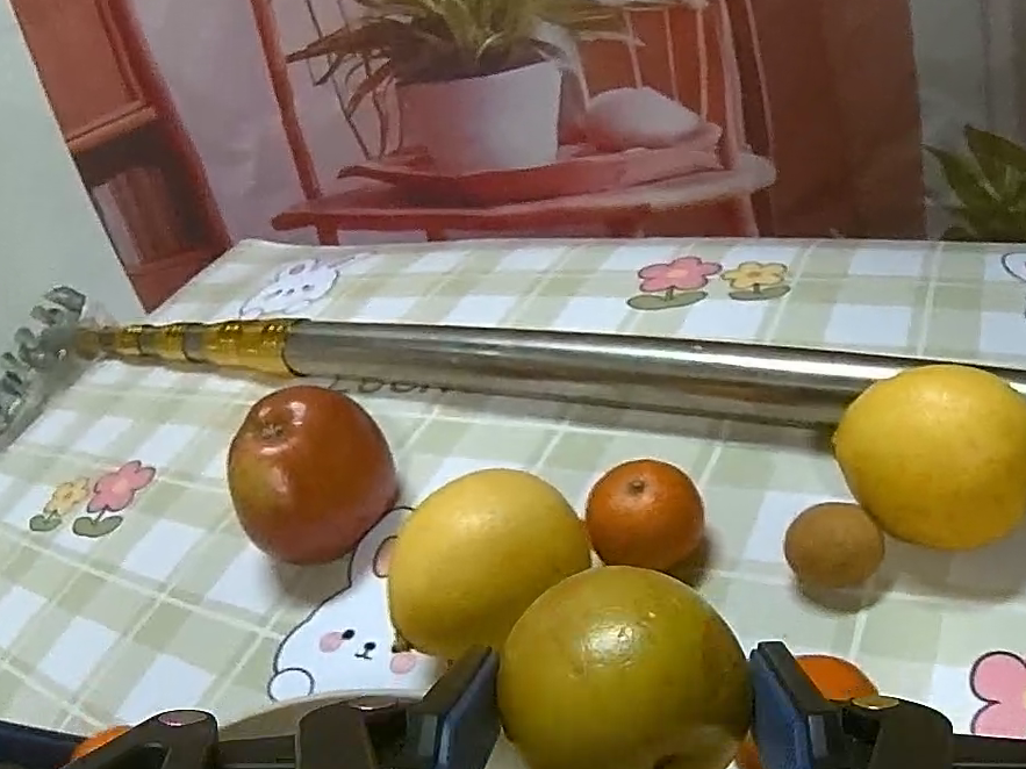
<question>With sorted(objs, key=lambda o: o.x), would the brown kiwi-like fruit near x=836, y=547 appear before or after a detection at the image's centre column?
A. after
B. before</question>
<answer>A. after</answer>
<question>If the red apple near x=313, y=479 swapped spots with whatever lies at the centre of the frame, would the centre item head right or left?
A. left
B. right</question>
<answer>A. left</answer>
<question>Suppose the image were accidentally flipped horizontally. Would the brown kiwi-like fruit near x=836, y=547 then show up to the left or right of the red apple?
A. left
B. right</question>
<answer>A. left</answer>
